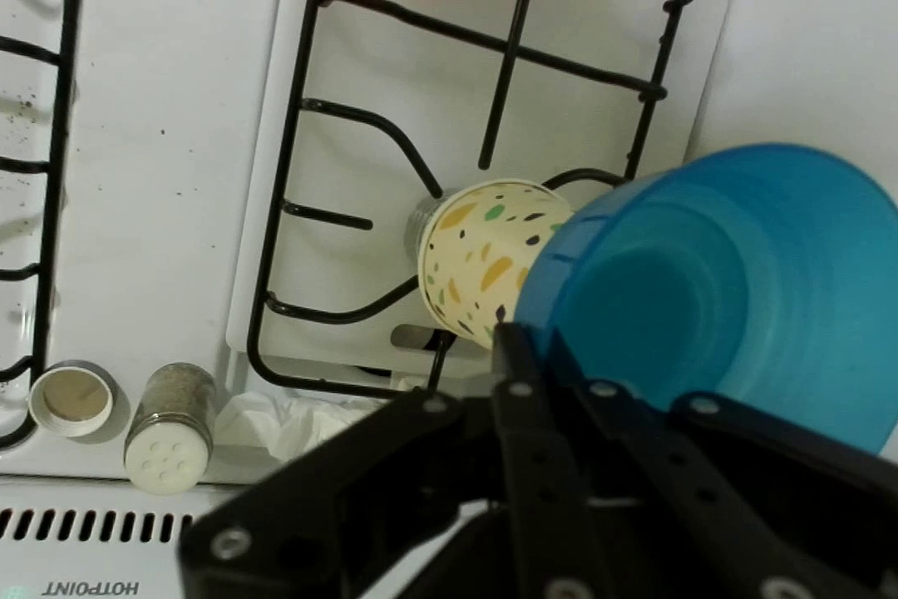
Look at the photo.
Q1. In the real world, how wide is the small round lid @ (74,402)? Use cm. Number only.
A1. 4.4

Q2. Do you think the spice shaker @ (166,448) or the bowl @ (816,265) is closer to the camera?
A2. bowl

